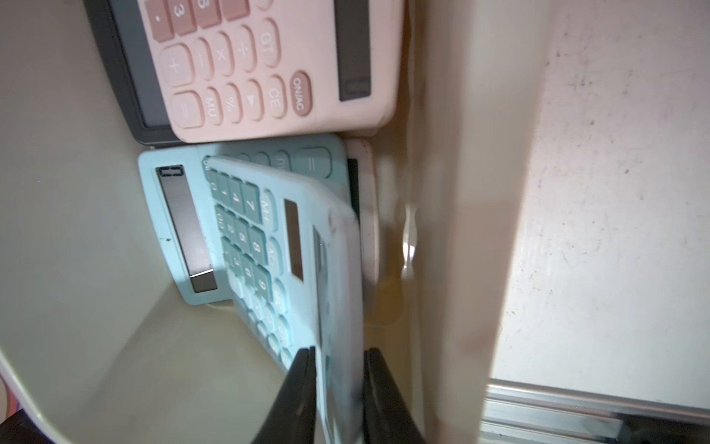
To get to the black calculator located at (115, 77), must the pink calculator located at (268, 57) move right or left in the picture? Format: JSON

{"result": "left"}

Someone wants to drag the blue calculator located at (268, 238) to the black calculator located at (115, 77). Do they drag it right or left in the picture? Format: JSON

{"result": "left"}

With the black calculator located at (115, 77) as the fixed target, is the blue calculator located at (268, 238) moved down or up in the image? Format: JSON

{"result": "up"}

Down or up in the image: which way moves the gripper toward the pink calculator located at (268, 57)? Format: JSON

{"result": "up"}

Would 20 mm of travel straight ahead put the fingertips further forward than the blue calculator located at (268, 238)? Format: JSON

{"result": false}

